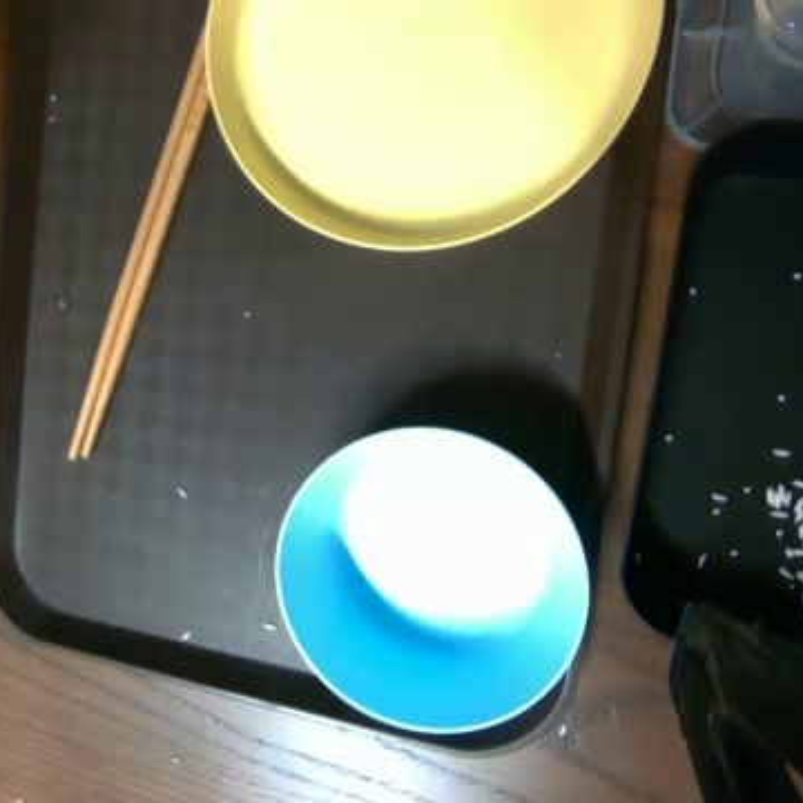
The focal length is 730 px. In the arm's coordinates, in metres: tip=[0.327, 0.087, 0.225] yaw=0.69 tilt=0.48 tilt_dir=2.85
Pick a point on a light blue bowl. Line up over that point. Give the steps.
Light blue bowl: pixel (433, 681)
Spot straight below the gripper: (451, 464)
Offset right in the image ≈ -0.005 m
Offset up in the image ≈ -0.091 m
Image right, in the arm's axes = (cos(yaw), sin(yaw)) = (cos(0.69), sin(0.69)) = (0.771, 0.637)
Image up, in the arm's axes = (-sin(yaw), cos(yaw)) = (-0.637, 0.771)
Move = offset right × image right + offset up × image up = -0.005 × (0.771, 0.637) + (-0.091) × (-0.637, 0.771) = (0.054, -0.073) m
Target = tip + move = (0.327, 0.087) + (0.054, -0.073) = (0.381, 0.014) m
Distance to move = √(0.054² + (-0.073)²) = 0.091 m
Lined up to begin with (within 0.02 m)? 0.091 ≥ 0.02, so no
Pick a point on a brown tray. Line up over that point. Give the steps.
Brown tray: pixel (315, 342)
Spot straight below the gripper: (451, 464)
Offset right in the image ≈ -0.063 m
Offset up in the image ≈ 0.052 m
Image right, in the arm's axes = (cos(yaw), sin(yaw)) = (cos(0.69), sin(0.69)) = (0.771, 0.637)
Image up, in the arm's axes = (-sin(yaw), cos(yaw)) = (-0.637, 0.771)
Move = offset right × image right + offset up × image up = -0.063 × (0.771, 0.637) + 0.052 × (-0.637, 0.771) = (-0.082, 0.000) m
Target = tip + move = (0.327, 0.087) + (-0.082, 0.000) = (0.245, 0.087) m
Distance to move = √((-0.082)² + 0.000²) = 0.082 m
Lined up to begin with (within 0.02 m)? 0.082 ≥ 0.02, so no
